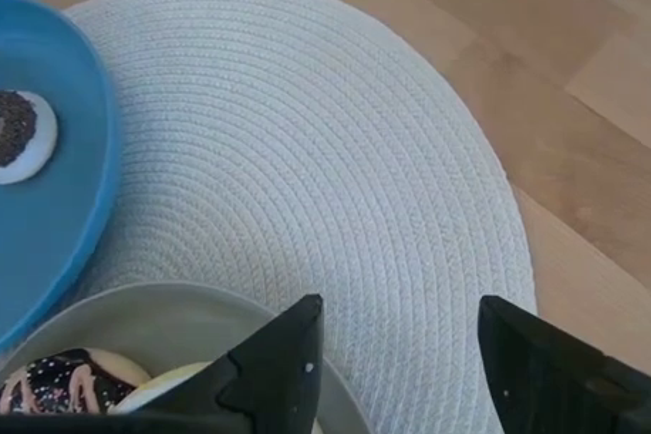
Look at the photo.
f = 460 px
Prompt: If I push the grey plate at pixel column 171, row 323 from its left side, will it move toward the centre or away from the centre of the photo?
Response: toward the centre

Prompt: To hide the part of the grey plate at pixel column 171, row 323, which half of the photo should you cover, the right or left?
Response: left

